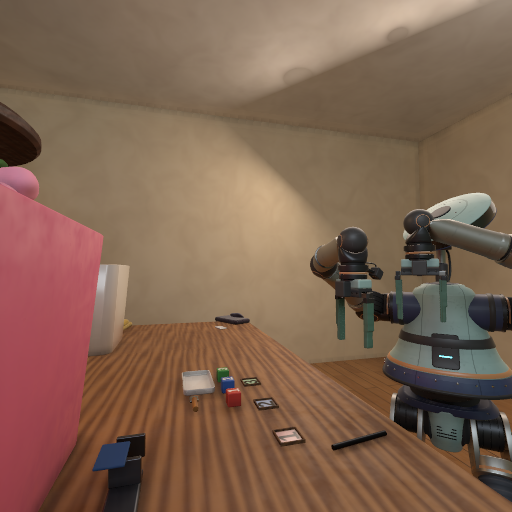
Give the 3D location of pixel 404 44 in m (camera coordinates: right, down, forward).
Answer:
(1.293, -1.841, 2.645)

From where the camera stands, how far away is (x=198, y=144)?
3.776 meters

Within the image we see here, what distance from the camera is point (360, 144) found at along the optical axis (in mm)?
4394

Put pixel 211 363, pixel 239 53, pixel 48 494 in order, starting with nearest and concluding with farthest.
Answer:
pixel 48 494
pixel 211 363
pixel 239 53

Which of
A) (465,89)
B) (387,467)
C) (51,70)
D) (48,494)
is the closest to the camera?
(48,494)

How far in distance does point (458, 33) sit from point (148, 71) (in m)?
2.781

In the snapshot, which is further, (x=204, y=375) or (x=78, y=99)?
(x=78, y=99)

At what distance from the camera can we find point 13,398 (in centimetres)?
37.0

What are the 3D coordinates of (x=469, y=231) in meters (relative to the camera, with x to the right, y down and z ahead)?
(0.496, -0.057, 0.706)

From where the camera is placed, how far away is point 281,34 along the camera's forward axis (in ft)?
8.295

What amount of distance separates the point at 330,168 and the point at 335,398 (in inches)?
149.47

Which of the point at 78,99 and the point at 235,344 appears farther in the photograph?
the point at 78,99

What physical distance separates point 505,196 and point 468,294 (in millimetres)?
3376

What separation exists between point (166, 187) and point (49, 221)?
134.25 inches

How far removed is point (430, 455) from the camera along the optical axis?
641 mm

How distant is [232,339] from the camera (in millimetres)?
1721

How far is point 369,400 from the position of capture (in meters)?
2.890

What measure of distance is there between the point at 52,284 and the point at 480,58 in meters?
3.854

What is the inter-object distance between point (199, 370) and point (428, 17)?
9.911ft

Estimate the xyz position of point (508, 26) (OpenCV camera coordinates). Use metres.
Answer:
(2.038, -1.853, 2.453)

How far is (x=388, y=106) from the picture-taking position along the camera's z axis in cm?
364.9

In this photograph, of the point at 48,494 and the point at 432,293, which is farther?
the point at 432,293

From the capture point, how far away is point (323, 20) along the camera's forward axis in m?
2.388
